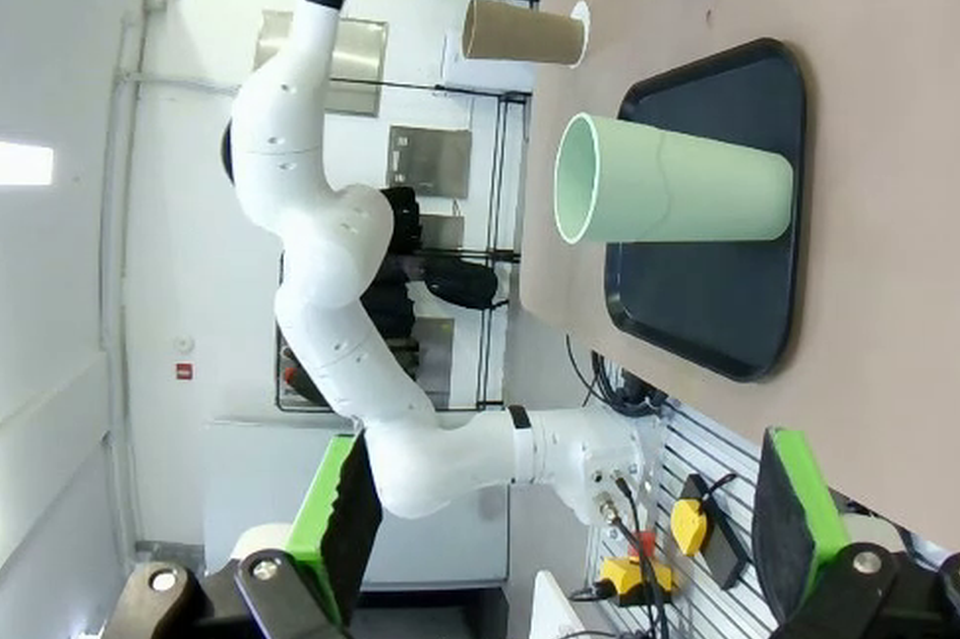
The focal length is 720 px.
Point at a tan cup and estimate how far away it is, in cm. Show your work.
Pixel: (498, 30)
Opposite edges: (463, 27), (585, 35)
Apparent size = sqrt((585 - 463)**2 + (35 - 27)**2) = 122 px
Physical size ~ 16.8 cm
Distance = focal length * physical size / apparent size = 720 * 16.8 / 122 = 99.1 cm
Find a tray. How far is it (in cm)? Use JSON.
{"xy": [713, 303], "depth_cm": 59.9}
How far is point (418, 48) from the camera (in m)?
4.22
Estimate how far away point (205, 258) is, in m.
3.91
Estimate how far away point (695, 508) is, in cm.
82.1
